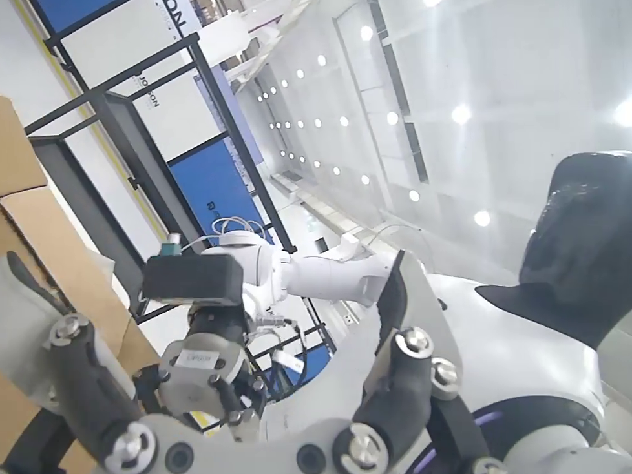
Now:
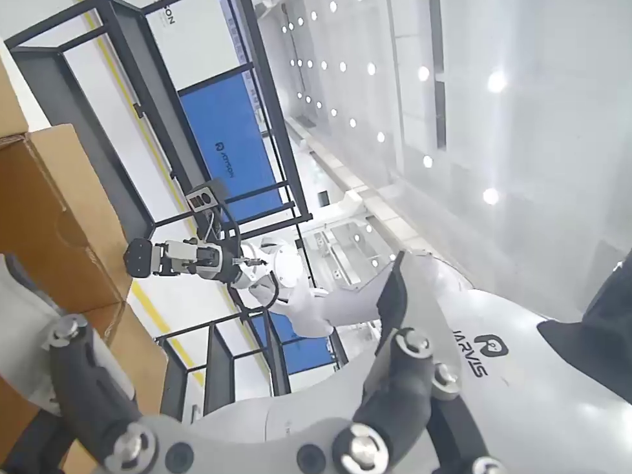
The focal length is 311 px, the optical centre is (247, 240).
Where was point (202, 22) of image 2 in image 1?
[183, 101]
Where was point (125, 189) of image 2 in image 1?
[126, 250]
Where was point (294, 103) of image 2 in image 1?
[279, 160]
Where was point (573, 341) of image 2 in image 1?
[516, 301]
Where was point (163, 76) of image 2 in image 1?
[153, 151]
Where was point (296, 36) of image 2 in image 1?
[272, 103]
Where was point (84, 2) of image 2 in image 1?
[79, 98]
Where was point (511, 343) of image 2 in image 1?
[457, 309]
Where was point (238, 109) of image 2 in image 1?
[226, 170]
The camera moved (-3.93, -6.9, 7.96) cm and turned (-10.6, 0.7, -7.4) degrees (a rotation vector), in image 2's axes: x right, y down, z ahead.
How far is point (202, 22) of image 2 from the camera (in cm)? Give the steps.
Same point in image 1: (183, 101)
Lens distortion: too large to triangulate
Depth by eye: about 252.7 cm
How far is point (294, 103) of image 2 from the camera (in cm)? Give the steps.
Same point in image 1: (279, 160)
Lens distortion: small
Corrected for the turn = (279, 160) rotated by (10.6, -0.7, 7.4) degrees = (292, 100)
Shift in y = 100 - 103 = -3 px, too small to triangulate
Depth by eye: about 612.6 cm
